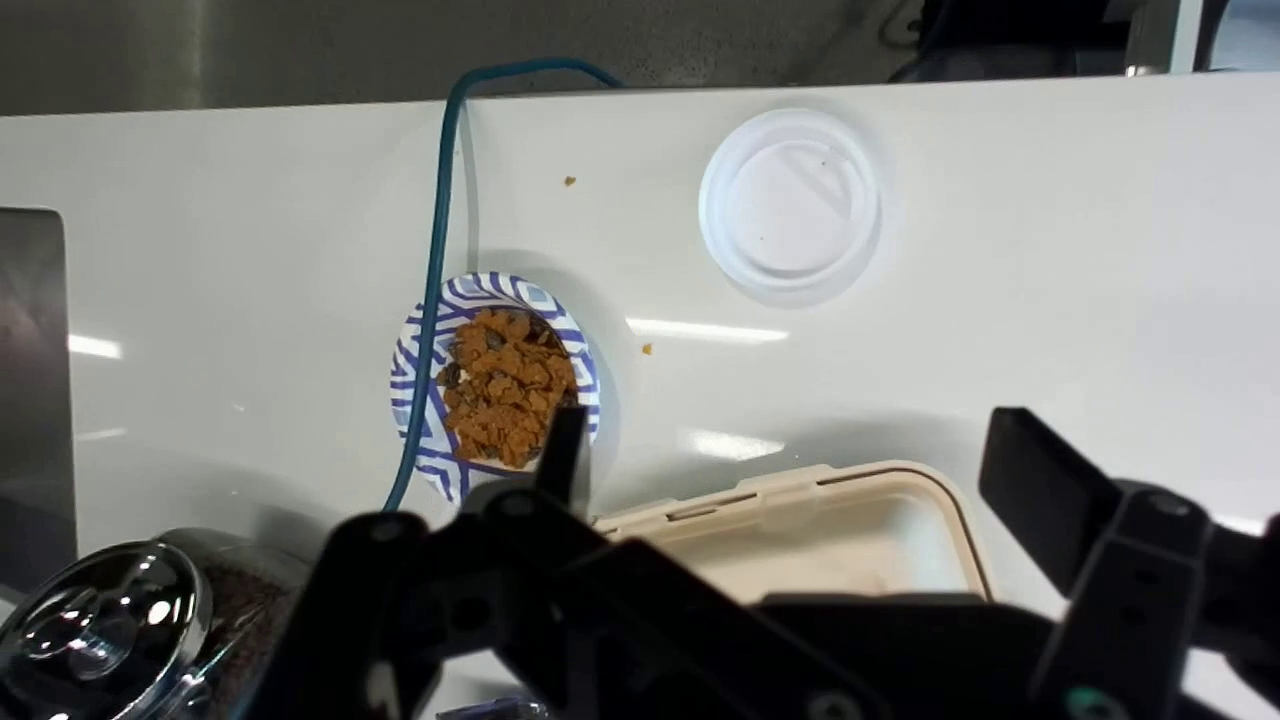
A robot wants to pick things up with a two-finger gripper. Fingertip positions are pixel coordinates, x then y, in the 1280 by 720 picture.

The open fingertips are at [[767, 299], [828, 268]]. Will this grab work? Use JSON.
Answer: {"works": false, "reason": "slips"}

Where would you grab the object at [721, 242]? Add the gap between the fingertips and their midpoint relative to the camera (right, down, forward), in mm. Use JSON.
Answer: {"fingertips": [[683, 193], [763, 190]], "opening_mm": 46, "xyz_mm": [42, -93, 399]}

